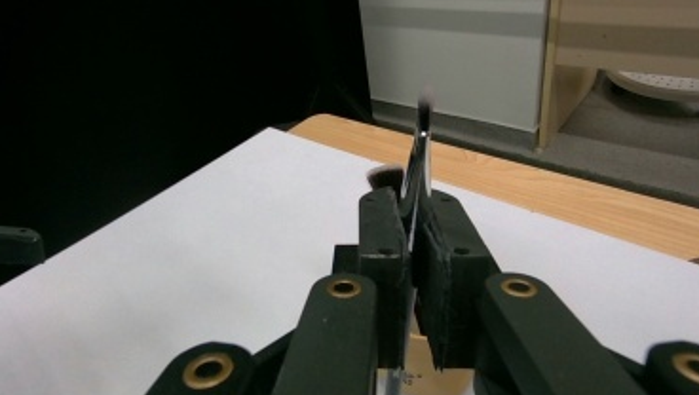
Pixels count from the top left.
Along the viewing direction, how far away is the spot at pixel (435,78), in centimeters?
157.8 cm.

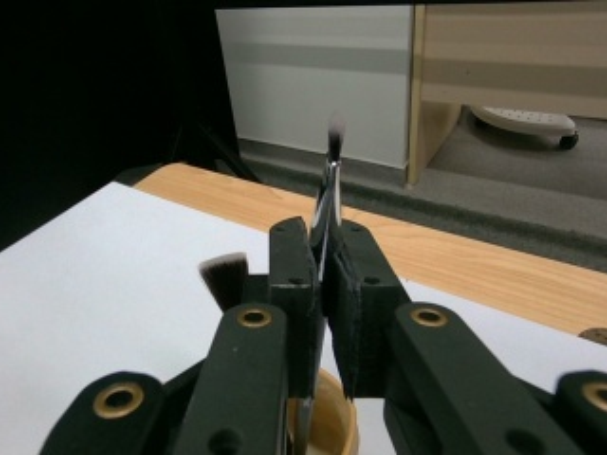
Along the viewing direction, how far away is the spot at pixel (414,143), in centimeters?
144.9 cm.

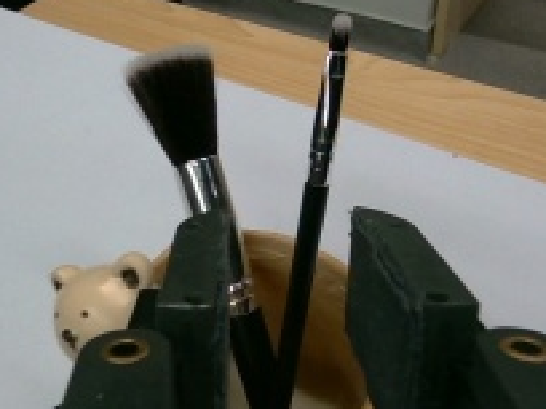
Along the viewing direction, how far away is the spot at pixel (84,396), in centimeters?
6.0 cm.

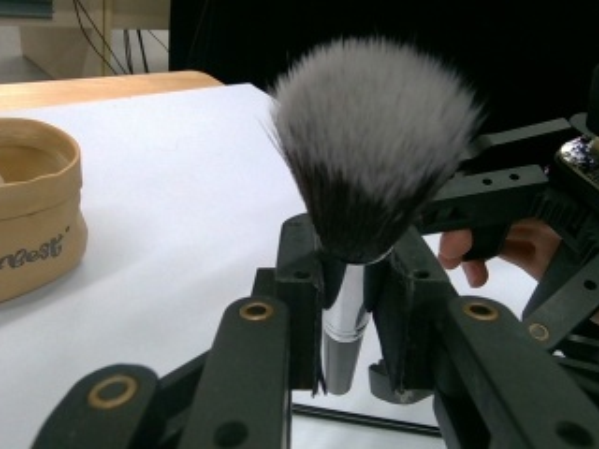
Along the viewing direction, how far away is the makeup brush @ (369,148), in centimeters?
6.3 cm.

